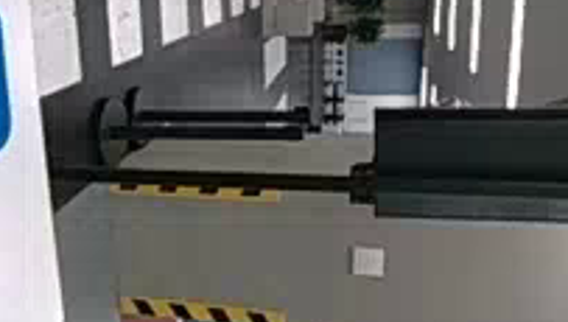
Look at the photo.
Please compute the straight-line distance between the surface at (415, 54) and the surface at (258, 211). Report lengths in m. 10.93 metres.
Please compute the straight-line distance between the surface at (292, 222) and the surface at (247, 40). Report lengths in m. 3.57 metres.
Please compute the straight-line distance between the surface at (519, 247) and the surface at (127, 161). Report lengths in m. 1.73 metres.
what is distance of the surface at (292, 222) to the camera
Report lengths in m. 2.67 metres.
